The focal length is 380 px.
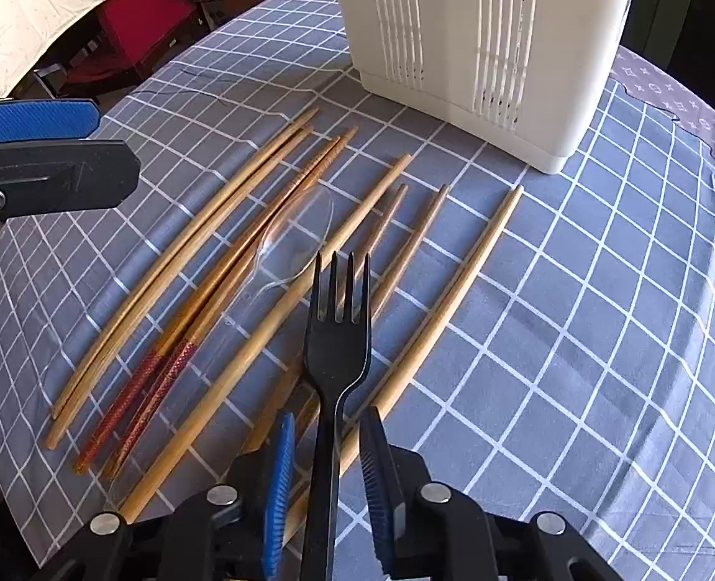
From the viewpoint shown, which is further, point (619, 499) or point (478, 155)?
point (478, 155)

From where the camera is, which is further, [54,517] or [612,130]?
[612,130]

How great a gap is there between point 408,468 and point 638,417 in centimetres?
11.6

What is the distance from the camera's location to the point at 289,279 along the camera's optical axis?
0.17m

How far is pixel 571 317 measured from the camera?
0.15 metres

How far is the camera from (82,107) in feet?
0.40

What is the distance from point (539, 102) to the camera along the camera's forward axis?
142 millimetres

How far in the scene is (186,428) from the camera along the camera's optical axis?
0.14 metres

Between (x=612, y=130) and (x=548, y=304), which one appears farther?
(x=612, y=130)

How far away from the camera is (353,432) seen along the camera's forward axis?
0.14 metres

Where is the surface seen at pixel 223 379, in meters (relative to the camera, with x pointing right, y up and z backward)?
(-0.056, -0.037, -0.151)

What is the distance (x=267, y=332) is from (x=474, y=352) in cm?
8.6

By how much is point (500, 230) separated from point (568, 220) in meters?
0.04

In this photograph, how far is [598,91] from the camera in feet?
0.41

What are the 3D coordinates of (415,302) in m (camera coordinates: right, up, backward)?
(0.024, -0.005, -0.158)

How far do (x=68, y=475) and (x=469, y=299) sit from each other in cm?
22.0

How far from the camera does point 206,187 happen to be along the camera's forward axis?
0.661ft

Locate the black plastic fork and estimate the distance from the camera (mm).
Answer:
(334, 368), 132 mm
